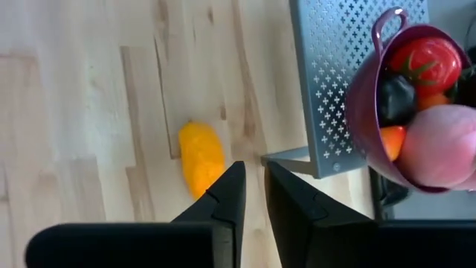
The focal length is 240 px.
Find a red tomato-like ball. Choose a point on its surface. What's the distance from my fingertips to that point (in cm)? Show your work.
Where the fingertips would meet: at (260, 173), depth ~ 10.9 cm
Red tomato-like ball: at (425, 60), depth ~ 20.8 cm
Ahead = object depth - fingertip depth = 20.8 - 10.9 = 9.9 cm
Right of the fingertips ~ 15.3 cm
Down from the fingertips ~ -8.1 cm
Distance = sqrt(ahead**2 + right**2 + down**2) = sqrt(9.9**2 + 15.3**2 + (-8.1)**2) = 19.9 cm
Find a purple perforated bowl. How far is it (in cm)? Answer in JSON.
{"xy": [361, 100], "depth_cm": 20.2}
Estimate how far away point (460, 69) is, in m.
0.211
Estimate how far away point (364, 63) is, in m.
0.209
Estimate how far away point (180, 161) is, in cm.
33.1
